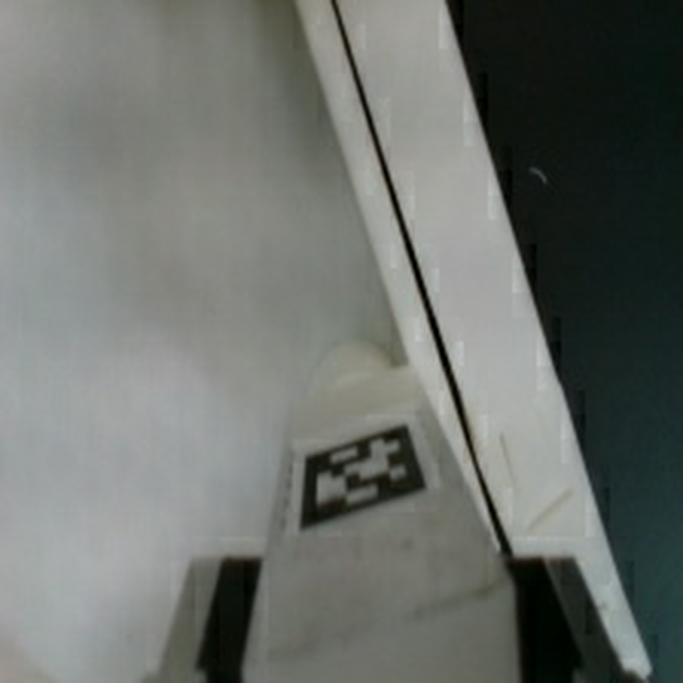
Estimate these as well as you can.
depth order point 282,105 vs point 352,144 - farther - Point 282,105.
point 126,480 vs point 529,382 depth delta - 3.8 cm.
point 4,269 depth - 15.0 cm.
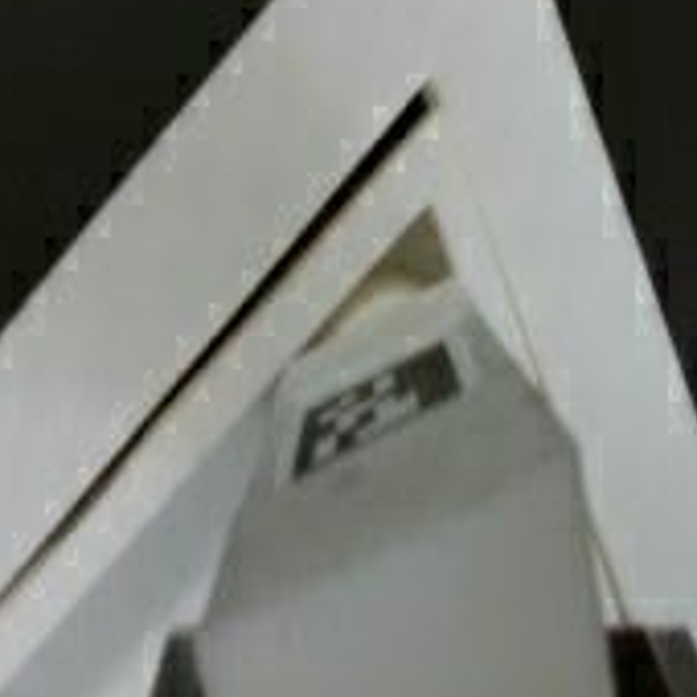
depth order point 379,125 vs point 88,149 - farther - Point 88,149.
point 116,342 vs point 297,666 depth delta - 5.1 cm.
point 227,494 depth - 14.0 cm.
